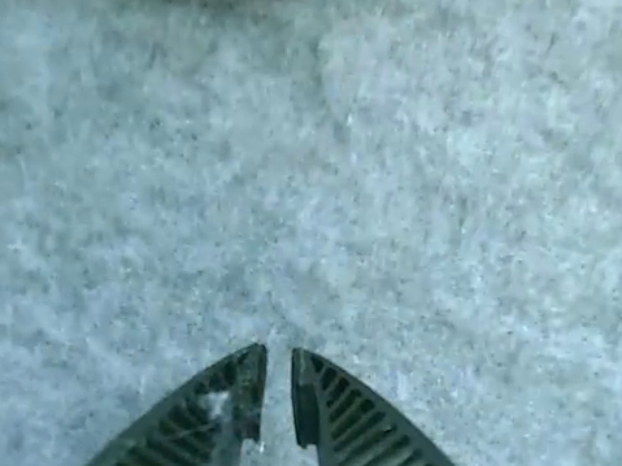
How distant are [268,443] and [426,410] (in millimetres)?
37

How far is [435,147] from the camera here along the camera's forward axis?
0.475ft

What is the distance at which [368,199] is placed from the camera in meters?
0.14

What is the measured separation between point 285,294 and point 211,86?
0.05 meters

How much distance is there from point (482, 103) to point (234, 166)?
6.4 centimetres

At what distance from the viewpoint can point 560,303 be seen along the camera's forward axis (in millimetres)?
142

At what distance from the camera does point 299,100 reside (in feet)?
0.47

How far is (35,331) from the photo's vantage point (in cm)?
12.9

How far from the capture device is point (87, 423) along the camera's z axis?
0.13m

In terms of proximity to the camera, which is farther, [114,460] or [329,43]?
[329,43]

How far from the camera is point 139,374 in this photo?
0.426 ft

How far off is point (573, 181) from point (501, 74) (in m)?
0.03

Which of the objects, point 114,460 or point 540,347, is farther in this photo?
point 540,347

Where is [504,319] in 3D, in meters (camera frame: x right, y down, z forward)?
(0.047, 0.021, 0.140)

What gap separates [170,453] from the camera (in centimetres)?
9.3

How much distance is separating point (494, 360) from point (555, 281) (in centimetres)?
2.5

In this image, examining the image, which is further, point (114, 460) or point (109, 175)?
point (109, 175)

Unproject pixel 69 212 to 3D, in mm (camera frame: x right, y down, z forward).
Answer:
(-54, -5, 134)

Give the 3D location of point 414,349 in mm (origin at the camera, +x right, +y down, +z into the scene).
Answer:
(25, 28, 137)

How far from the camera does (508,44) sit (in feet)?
0.50

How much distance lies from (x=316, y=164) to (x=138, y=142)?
0.04 meters
